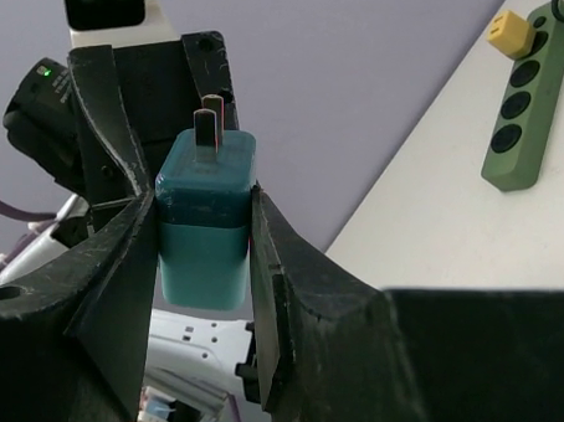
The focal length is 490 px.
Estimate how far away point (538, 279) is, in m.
0.429
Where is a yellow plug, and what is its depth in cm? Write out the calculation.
Position in the image: (508, 34)
Opposite edges: (492, 22), (530, 47)
Apparent size = sqrt((530 - 492)**2 + (47 - 22)**2) = 45 px
Real size ~ 5.2 cm
Depth = focal length * real size / apparent size = 490 * 5.2 / 45 = 56.6 cm
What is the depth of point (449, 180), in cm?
61.8
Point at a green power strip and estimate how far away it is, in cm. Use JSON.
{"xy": [541, 94], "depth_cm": 52.0}
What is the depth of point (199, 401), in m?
0.806
